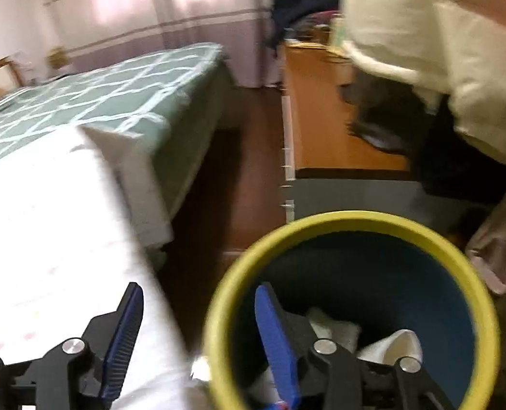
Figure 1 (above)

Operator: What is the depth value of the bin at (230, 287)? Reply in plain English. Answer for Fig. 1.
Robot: The distance from the camera to the bin at (230, 287) is 8.7 inches.
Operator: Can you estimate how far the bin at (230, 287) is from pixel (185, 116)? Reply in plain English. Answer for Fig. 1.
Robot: Straight-line distance, pixel (185, 116) to the bin at (230, 287): 42.0 inches.
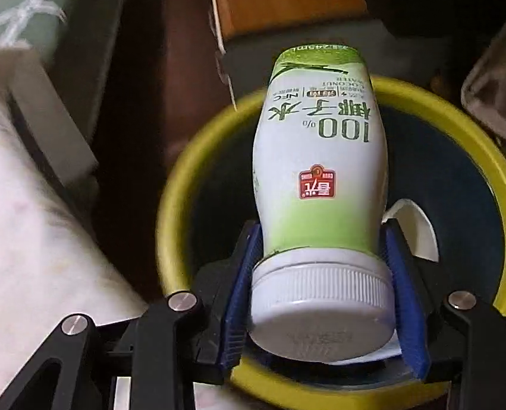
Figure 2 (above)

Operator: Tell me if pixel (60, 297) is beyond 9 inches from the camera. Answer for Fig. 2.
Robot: No.
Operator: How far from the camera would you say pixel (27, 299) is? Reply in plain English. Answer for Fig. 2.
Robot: Pixel (27, 299) lies at roughly 6.3 inches from the camera.
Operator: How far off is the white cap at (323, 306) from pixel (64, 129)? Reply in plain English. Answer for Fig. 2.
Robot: From pixel (64, 129) to the white cap at (323, 306) it is 19.7 inches.
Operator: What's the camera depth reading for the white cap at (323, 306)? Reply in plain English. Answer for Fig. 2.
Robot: The distance from the camera to the white cap at (323, 306) is 3.2 inches.
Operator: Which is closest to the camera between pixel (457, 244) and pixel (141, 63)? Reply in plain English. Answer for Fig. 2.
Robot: Between pixel (457, 244) and pixel (141, 63), the lens is nearest to pixel (457, 244).
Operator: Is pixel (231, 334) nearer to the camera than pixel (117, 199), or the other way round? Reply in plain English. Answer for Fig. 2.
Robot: Pixel (117, 199) and pixel (231, 334) differ in depth, and the closer of them is pixel (231, 334).
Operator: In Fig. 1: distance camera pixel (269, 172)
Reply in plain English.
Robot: The distance between the lens and pixel (269, 172) is 66.5 inches.
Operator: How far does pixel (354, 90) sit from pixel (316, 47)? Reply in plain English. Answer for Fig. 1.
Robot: The distance of pixel (316, 47) from pixel (354, 90) is about 43.4 inches.
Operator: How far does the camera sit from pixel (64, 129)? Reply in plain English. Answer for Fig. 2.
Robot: Measured from the camera, pixel (64, 129) is 18.5 inches away.
